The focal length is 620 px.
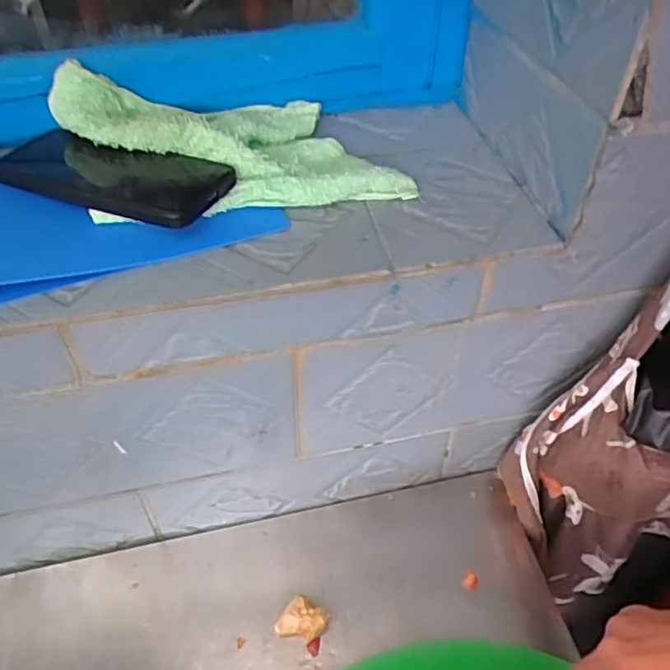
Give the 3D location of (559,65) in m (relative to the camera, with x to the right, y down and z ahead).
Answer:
(0.144, -0.173, 0.402)

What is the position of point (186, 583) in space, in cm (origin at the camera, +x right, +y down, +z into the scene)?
(-13.5, 22.6, 56.9)

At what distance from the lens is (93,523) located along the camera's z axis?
0.549 metres

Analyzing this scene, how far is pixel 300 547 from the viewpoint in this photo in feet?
1.926

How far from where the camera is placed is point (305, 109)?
1.718 feet

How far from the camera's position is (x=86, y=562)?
57.6cm

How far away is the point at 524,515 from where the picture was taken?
0.598 meters

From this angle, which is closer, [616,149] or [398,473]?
[616,149]

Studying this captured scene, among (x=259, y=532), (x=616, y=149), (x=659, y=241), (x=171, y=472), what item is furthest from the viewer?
(x=259, y=532)

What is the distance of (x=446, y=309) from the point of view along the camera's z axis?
0.447m

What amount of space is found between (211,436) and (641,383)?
324mm

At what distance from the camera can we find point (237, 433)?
499mm

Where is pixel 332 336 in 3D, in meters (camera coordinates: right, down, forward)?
(-0.002, 0.001, 0.441)

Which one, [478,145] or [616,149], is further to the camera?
[478,145]

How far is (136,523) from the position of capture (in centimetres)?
56.6

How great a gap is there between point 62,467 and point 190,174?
244 millimetres

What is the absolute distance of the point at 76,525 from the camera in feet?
1.785

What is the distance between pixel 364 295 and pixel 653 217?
0.678ft

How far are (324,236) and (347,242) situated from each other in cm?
1.7

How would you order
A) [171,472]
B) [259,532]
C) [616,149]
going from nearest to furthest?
[616,149] < [171,472] < [259,532]

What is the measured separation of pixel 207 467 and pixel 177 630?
0.151 metres

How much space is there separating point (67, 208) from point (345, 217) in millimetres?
192

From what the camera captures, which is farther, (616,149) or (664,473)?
(664,473)
